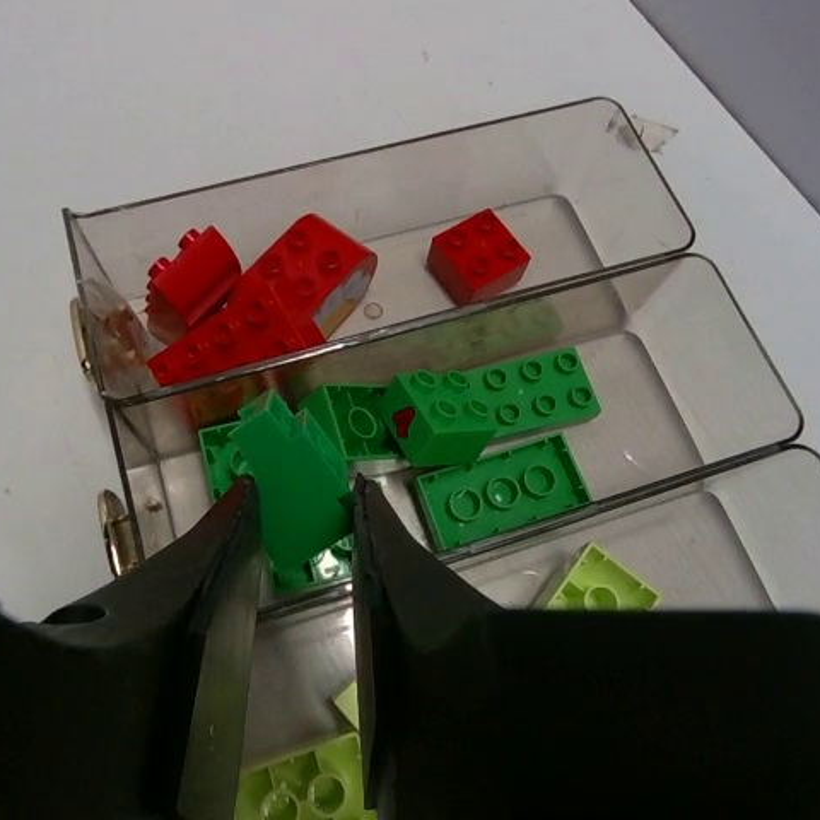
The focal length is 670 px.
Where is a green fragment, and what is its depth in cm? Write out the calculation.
Pixel: (513, 487)
Opposite edges: (428, 515), (576, 468)
Size in the image = √((576 − 428)² + (515 − 468)²) = 155 px
Physical size ≈ 6.2 cm
Distance from the camera = focal length × physical size ÷ size in the image = 670 × 6.2 ÷ 155 = 26.8 cm
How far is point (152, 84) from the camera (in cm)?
34.8
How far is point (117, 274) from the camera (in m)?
0.28
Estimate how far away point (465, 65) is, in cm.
35.9
